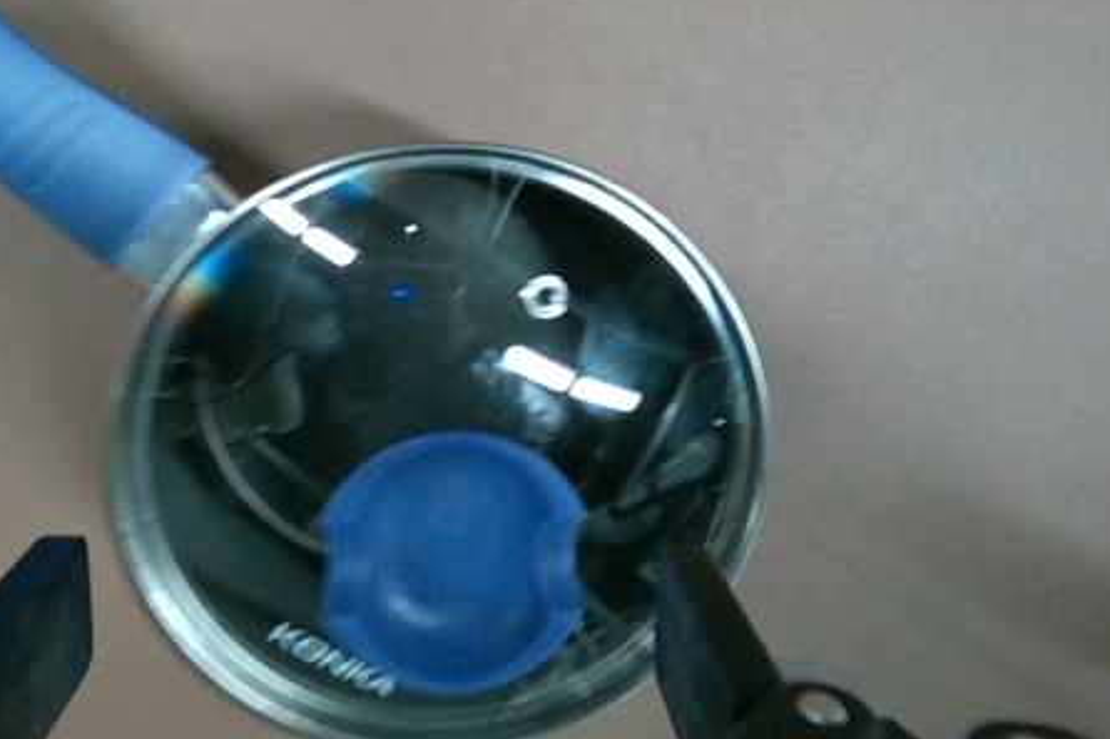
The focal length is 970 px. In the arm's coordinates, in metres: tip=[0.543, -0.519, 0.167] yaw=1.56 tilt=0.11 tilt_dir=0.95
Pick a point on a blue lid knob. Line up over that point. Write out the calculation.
Blue lid knob: pixel (454, 590)
Where the gripper would land: (371, 508)
Offset right in the picture ≈ 0.017 m
Offset up in the picture ≈ -0.019 m
Picture right, in the arm's axes = (cos(yaw), sin(yaw)) = (cos(1.56), sin(1.56)) = (0.011, 1.000)
Picture up, in the arm's axes = (-sin(yaw), cos(yaw)) = (-1.000, 0.011)
Move = offset right × picture right + offset up × picture up = 0.017 × (0.011, 1.000) + (-0.019) × (-1.000, 0.011) = (0.019, 0.017) m
Goal = tip + move = (0.543, -0.519) + (0.019, 0.017) = (0.562, -0.502) m
Distance to move = √(0.019² + 0.017²) = 0.025 m
Lined up already (within 0.02 m)? 0.025 ≥ 0.02, so no
